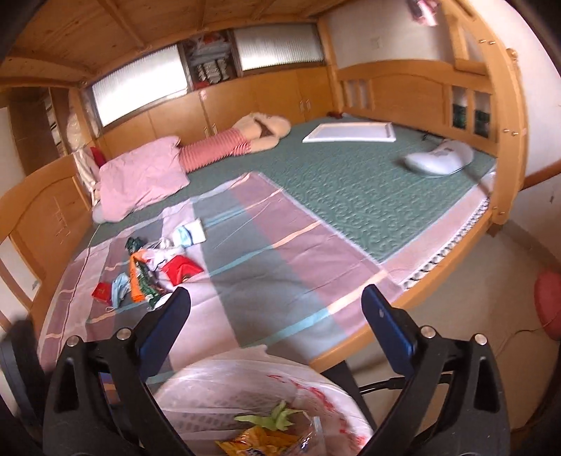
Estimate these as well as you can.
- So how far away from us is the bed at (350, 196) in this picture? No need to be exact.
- 23 in
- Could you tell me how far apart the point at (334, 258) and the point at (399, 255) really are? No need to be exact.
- 5 in
